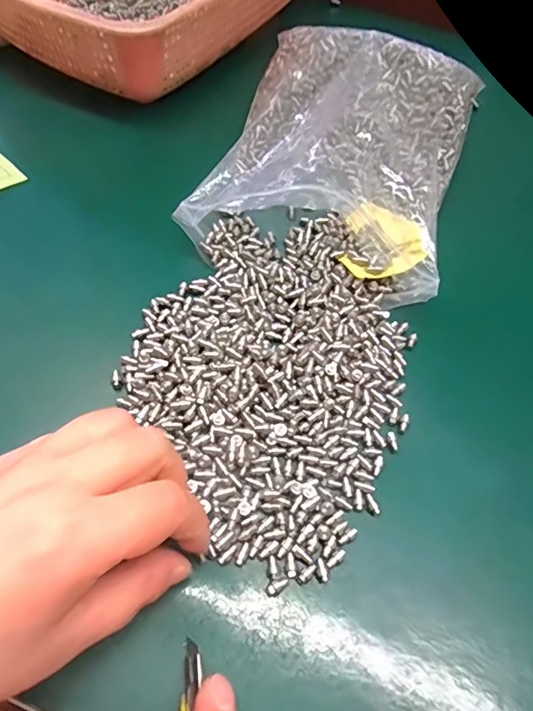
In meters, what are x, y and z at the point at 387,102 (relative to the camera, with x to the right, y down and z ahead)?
(0.089, -0.187, 0.374)

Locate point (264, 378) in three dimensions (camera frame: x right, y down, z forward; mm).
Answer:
(-1, 12, 266)

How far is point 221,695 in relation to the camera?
0.178 meters

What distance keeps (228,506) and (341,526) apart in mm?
53

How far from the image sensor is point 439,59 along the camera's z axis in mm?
381

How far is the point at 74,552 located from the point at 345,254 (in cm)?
23.0

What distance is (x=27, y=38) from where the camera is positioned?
1.280 ft

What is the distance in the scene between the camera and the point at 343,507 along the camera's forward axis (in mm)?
238

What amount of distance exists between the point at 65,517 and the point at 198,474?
8.3 cm

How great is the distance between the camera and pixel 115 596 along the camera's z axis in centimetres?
18.7

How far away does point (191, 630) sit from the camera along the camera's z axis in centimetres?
20.9

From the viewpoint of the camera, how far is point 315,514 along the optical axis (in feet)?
0.770

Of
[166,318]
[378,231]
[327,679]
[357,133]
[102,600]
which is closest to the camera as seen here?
[102,600]

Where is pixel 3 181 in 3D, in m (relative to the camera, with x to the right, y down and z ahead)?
(-0.176, -0.116, 0.339)

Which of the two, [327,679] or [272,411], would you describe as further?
[272,411]

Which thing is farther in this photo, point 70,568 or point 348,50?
point 348,50

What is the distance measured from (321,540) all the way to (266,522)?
0.026 metres

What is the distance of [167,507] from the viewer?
18.2 cm

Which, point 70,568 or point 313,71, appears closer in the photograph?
point 70,568

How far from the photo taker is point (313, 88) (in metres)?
0.385

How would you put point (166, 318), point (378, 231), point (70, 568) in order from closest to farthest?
point (70, 568), point (166, 318), point (378, 231)

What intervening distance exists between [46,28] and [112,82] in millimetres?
53

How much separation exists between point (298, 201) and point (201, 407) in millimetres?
174
